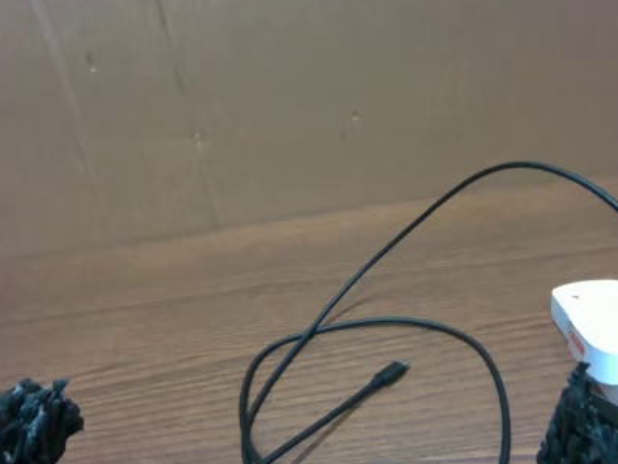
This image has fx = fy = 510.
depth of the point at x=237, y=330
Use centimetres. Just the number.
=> 44.5
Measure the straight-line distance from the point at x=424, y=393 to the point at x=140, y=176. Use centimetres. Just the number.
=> 45.3
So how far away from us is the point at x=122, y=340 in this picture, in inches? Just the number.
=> 18.4
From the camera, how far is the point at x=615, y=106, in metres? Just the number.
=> 0.565
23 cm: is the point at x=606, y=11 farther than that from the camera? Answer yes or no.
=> yes
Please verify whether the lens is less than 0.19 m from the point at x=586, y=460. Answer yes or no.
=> yes
